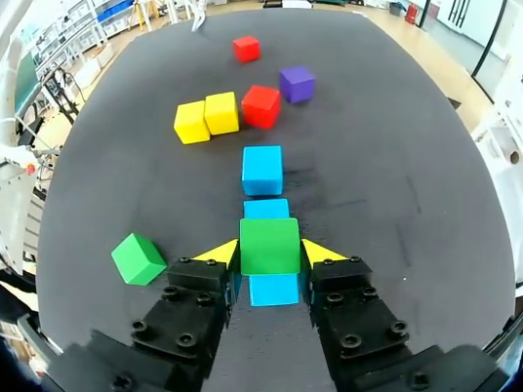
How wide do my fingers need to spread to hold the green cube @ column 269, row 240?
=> Approx. 2.9 centimeters.
